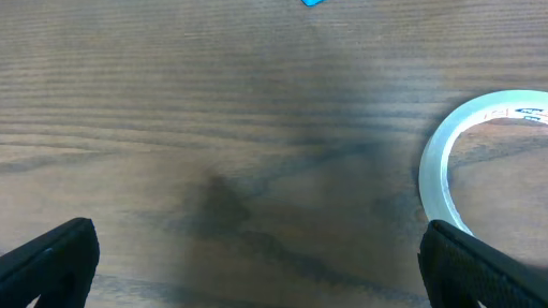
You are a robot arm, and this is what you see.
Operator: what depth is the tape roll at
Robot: 163 millimetres
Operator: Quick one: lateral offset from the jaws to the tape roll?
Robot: right 137 millimetres
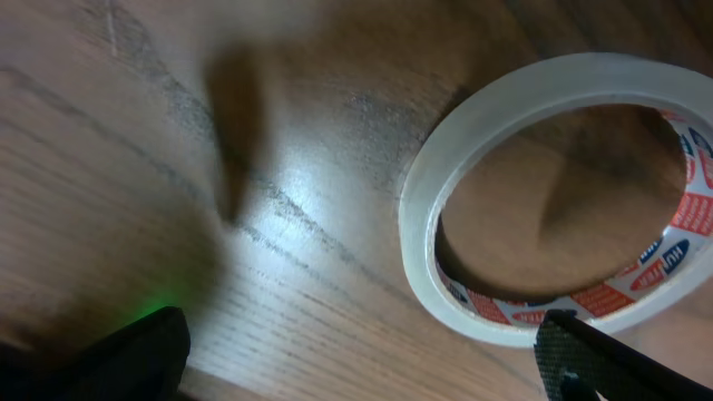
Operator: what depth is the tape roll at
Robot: 82 millimetres
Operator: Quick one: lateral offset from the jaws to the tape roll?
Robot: right 50 millimetres
